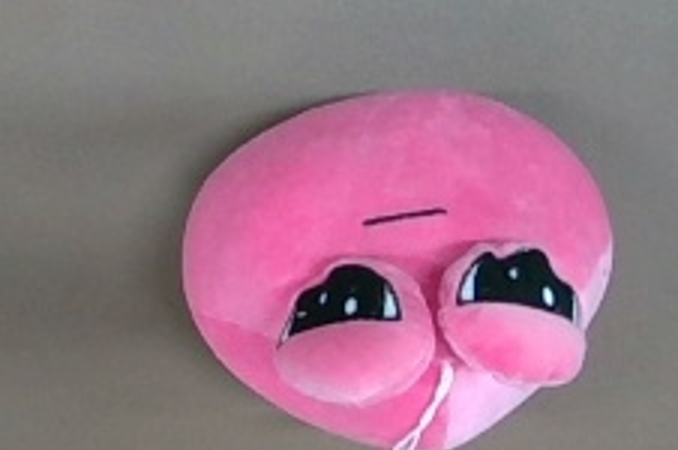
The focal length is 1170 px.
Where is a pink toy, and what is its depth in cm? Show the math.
Pixel: (400, 253)
Opposite edges: (337, 434), (451, 93)
Span in pixels = √((451 - 337)² + (434 - 93)²) = 360 px
Actual span ≈ 15.5 cm
Distance = focal length × actual span / span in pixels = 1170 × 15.5 / 360 = 50.4 cm
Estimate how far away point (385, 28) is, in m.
0.586
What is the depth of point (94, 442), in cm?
62.4
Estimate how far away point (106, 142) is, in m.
0.602
